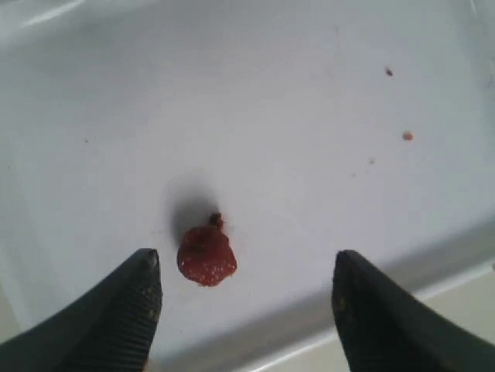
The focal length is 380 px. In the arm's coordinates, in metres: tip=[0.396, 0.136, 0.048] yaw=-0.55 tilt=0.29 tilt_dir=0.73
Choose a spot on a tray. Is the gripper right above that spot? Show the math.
Tray: at (153, 114)
Where the gripper would land: (231, 225)
Offset right in the image ≈ -0.037 m
Offset up in the image ≈ 0.052 m
Image right, in the arm's axes = (cos(yaw), sin(yaw)) = (cos(-0.55), sin(-0.55)) = (0.853, -0.523)
Image up, in the arm's axes = (-sin(yaw), cos(yaw)) = (0.523, 0.853)
Move = offset right · image right + offset up · image up = -0.037 · (0.853, -0.523) + 0.052 · (0.523, 0.853) = (-0.004, 0.064) m
Target = tip + move = (0.396, 0.136) + (-0.004, 0.064) = (0.392, 0.200) m
Distance to move = √((-0.004)² + 0.064²) = 0.064 m
Lined up (within 0.02 m)? 0.064 ≥ 0.02, so no
